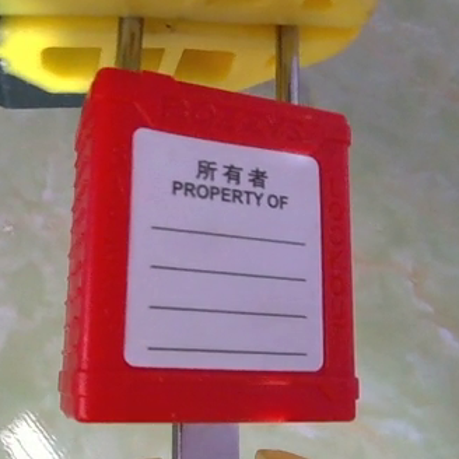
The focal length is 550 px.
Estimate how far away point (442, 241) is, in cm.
30.1
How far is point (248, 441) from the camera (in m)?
0.287
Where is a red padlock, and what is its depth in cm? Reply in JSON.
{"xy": [210, 307], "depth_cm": 7.0}
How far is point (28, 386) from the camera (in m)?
0.319
